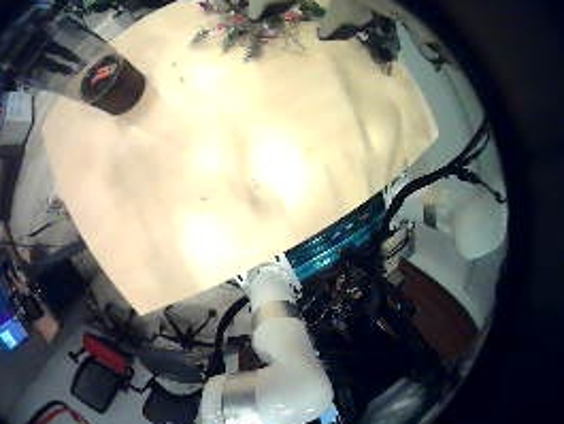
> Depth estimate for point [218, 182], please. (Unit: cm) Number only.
28.5
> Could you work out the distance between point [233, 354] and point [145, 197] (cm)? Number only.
173.8
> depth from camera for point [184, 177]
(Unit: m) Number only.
0.265
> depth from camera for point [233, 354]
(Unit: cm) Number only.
117.7
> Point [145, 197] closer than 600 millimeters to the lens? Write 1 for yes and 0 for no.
1
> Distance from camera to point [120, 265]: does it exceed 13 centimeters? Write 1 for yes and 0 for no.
1
